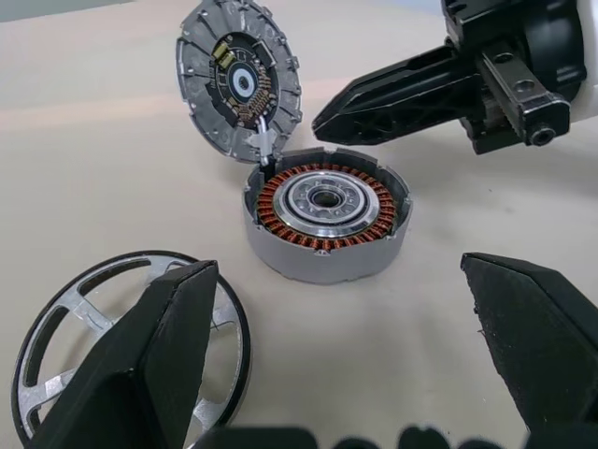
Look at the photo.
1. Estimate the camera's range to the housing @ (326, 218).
Depth: 190 mm.
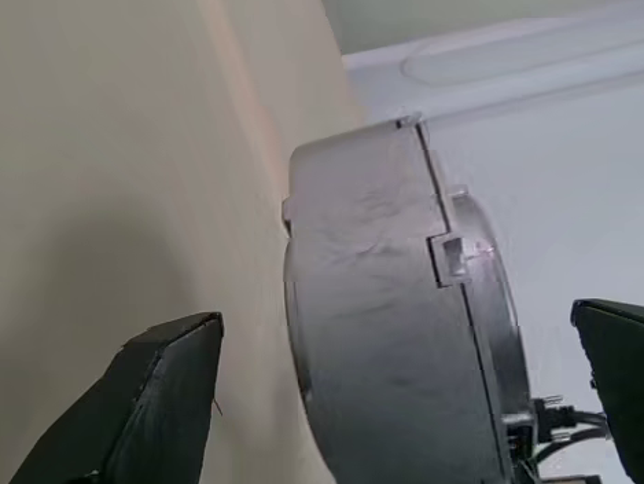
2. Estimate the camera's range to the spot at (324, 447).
Depth: 93 mm.
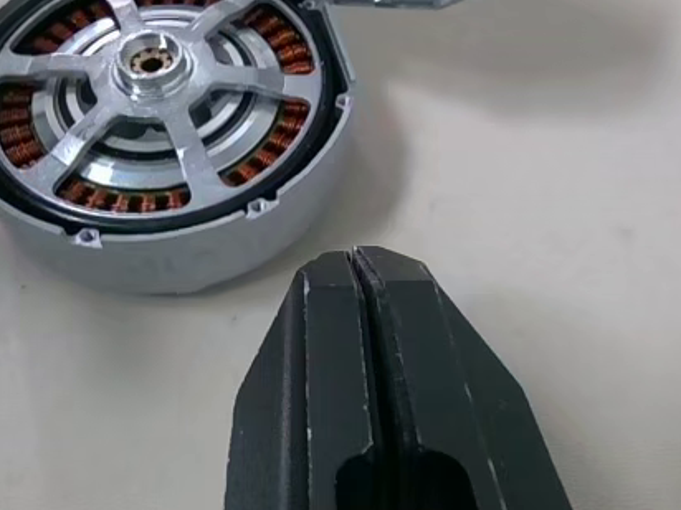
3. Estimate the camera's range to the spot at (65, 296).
Depth: 144 mm.
